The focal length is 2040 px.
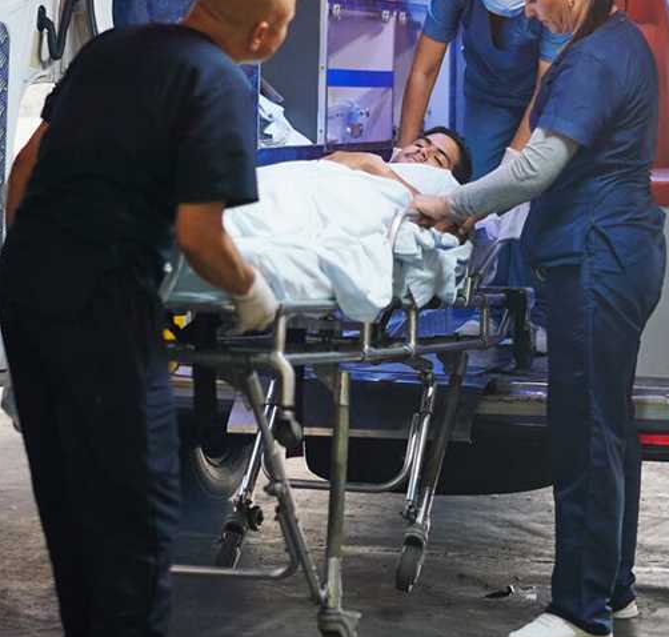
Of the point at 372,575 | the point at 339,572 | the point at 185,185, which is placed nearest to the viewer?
the point at 185,185

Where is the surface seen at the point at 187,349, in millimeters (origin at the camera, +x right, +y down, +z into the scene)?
(-340, 72, 4736)

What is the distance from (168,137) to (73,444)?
0.64 meters

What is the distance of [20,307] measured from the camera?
408 centimetres

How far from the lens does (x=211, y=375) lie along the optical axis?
497 cm

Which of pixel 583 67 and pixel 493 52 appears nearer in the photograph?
pixel 583 67

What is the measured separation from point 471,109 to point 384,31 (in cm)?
137

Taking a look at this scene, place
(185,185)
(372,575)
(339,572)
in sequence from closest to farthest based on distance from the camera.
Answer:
(185,185)
(339,572)
(372,575)

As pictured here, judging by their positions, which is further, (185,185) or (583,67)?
(583,67)

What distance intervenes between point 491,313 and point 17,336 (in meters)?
2.03

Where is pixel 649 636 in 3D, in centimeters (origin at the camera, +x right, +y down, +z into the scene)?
(83, 84, 538)

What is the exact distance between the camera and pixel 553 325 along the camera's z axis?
17.0ft

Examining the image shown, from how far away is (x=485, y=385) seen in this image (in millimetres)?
5694

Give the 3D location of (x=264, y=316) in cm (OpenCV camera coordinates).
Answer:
(-15, 0, 426)

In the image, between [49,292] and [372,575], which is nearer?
[49,292]

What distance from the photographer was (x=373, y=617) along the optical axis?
5578 millimetres

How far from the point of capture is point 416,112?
718 cm

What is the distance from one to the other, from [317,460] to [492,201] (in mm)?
1297

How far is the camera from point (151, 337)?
4.14 meters

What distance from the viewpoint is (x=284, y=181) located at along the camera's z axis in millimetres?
5306

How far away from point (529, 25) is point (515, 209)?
3.25ft

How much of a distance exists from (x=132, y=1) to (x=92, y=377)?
7.77 feet

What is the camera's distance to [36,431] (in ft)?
13.6
